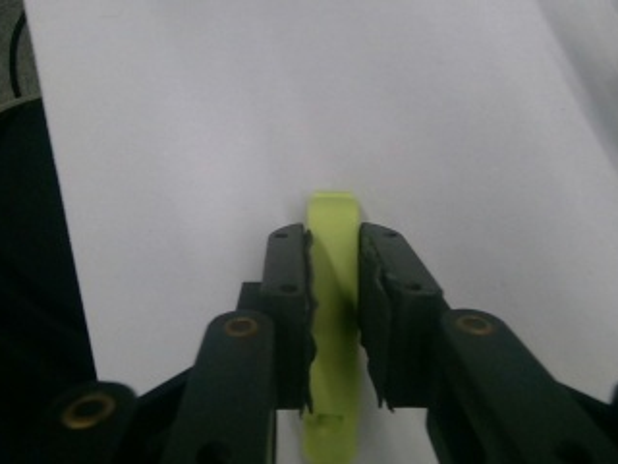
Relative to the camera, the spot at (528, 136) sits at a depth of five inches.
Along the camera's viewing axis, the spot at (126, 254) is five inches out.
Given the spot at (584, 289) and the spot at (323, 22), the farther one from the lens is the spot at (323, 22).
